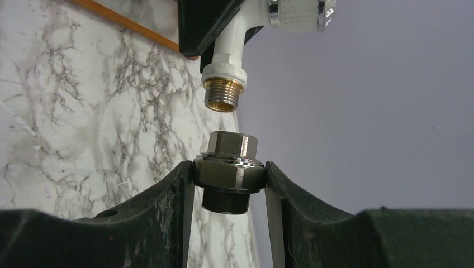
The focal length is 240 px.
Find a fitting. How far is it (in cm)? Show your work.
Pixel: (229, 170)
Edge pixels: (228, 214), (231, 132)
Size in pixels = √((231 − 228)² + (214 − 132)²) = 82 px
True size ≈ 4.3 cm
Distance from the camera = focal length × true size ÷ size in pixels = 240 × 4.3 ÷ 82 = 12.6 cm
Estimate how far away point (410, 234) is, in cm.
3.1
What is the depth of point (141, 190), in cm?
45.1
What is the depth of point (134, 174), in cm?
44.9
